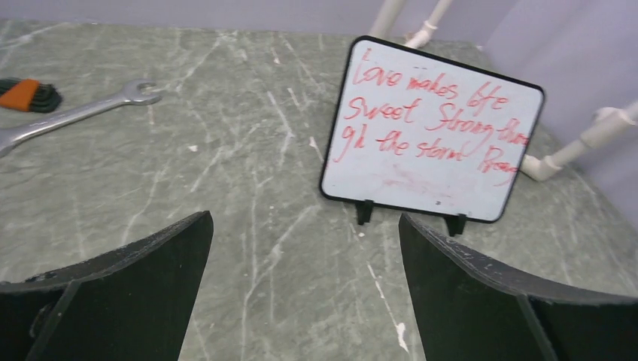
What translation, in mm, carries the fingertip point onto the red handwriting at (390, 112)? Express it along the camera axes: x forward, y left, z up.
[274, -101, 109]
